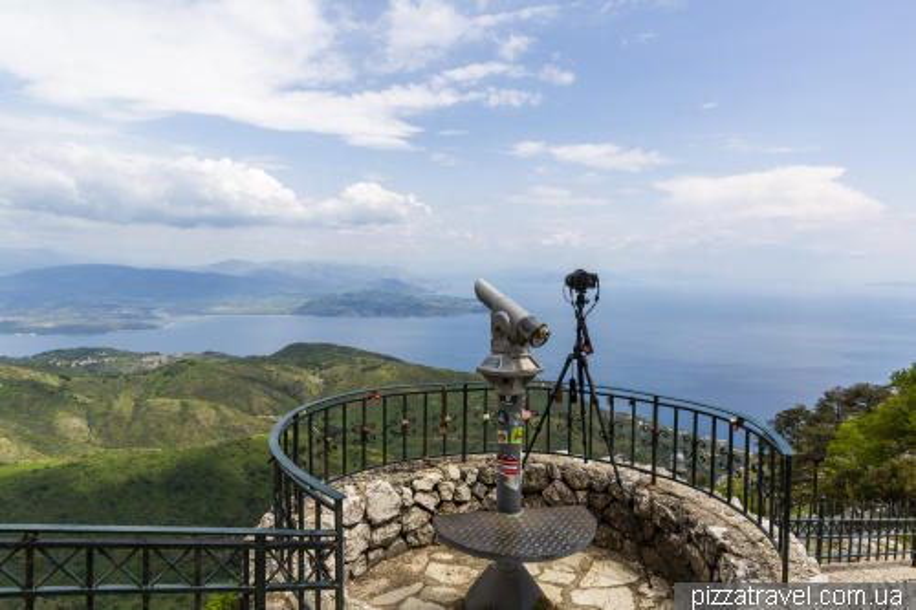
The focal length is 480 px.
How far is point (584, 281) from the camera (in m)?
4.312
